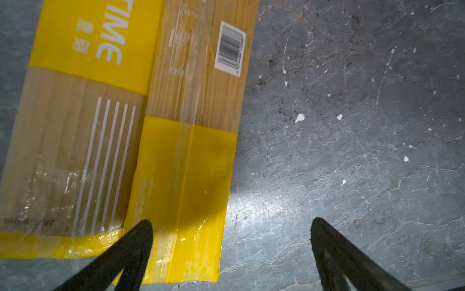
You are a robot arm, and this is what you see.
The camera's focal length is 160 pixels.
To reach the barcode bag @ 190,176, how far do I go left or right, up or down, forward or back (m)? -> Estimate: 0.033 m left, 0.004 m up and 0.043 m forward.
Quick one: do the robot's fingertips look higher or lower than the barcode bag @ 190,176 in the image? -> In the image, the robot's fingertips appear lower than the barcode bag @ 190,176.
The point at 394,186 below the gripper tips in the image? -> No.
